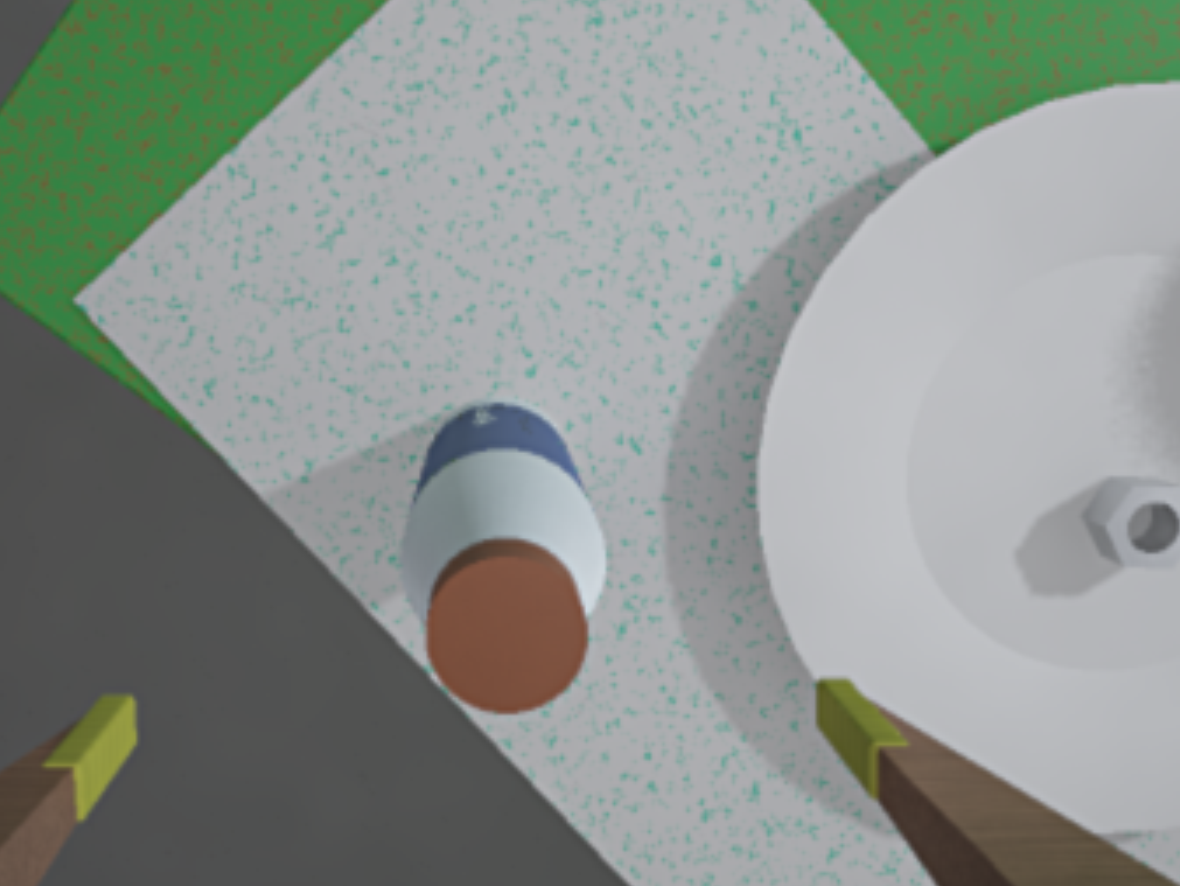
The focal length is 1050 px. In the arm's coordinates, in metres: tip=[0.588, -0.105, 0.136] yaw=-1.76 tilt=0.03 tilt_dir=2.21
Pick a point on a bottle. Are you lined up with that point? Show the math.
Bottle: pixel (502, 583)
Where the gripper would land: (478, 611)
Error right in the image ≈ 0.005 m
Error up in the image ≈ 0.006 m
Image right, in the arm's axes = (cos(yaw), sin(yaw)) = (cos(-1.76), sin(-1.76)) = (-0.188, -0.982)
Image up, in the arm's axes = (-sin(yaw), cos(yaw)) = (0.982, -0.188)
Move = error right × image right + error up × image up = 0.005 × (-0.188, -0.982) + 0.006 × (0.982, -0.188) = (0.005, -0.006) m
Target = tip + move = (0.588, -0.105) + (0.005, -0.006) = (0.593, -0.111) m
Distance to move = √(0.005² + (-0.006)²) = 0.008 m
Lined up (within 0.02 m)? 0.008 < 0.02, so yes
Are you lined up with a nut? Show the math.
Nut: pixel (1164, 527)
Where the gripper would land: (478, 611)
Error right in the image ≈ 0.213 m
Error up in the image ≈ -0.025 m (measured parallel to the ground, though from here the point appears above the landing spot)
Image right, in the arm's axes = (cos(yaw), sin(yaw)) = (cos(-1.76), sin(-1.76)) = (-0.188, -0.982)
Image up, in the arm's axes = (-sin(yaw), cos(yaw)) = (0.982, -0.188)
Move = error right × image right + error up × image up = 0.213 × (-0.188, -0.982) + (-0.025) × (0.982, -0.188) = (-0.065, -0.204) m
Target = tip + move = (0.588, -0.105) + (-0.065, -0.204) = (0.523, -0.309) m
Distance to move = √((-0.065)² + (-0.204)²) = 0.214 m
Lined up (within 0.02 m)? 0.214 ≥ 0.02, so no
